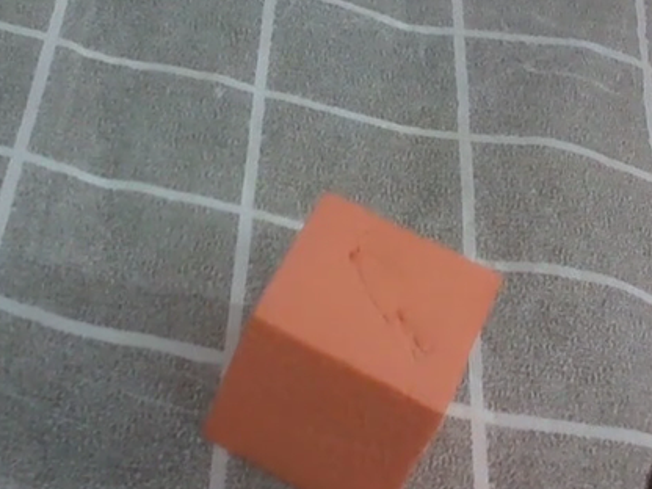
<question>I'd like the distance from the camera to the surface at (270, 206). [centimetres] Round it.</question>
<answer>About 30 cm.</answer>
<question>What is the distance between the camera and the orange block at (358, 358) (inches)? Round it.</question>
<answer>About 9 in.</answer>
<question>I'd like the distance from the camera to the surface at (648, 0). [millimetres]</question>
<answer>About 390 mm.</answer>
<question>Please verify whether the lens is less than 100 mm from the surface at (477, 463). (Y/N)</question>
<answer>N.</answer>
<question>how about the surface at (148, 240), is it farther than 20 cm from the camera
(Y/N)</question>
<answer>Y.</answer>
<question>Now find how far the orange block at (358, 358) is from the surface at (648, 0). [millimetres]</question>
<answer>About 201 mm.</answer>
